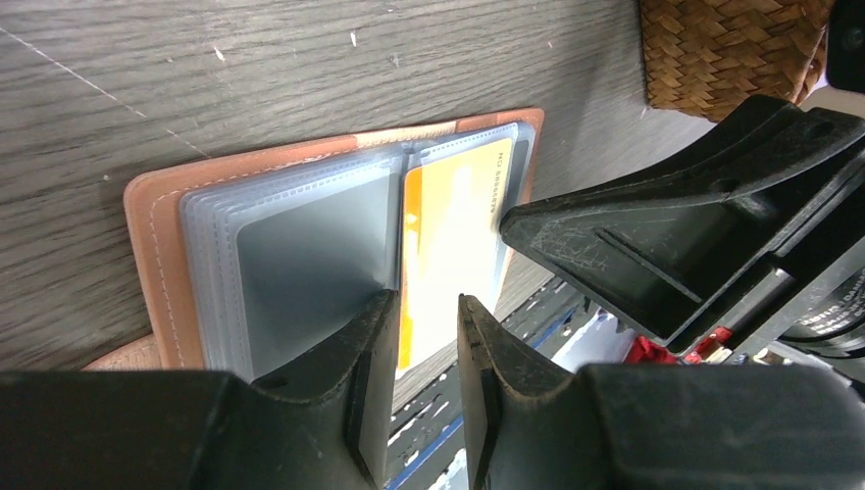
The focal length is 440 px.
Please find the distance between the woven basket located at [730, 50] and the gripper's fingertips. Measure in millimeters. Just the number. 195
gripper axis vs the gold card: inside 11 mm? no
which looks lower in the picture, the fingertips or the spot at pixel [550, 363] the spot at pixel [550, 363]
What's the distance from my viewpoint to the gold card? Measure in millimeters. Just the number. 154
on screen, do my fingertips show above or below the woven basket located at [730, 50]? below
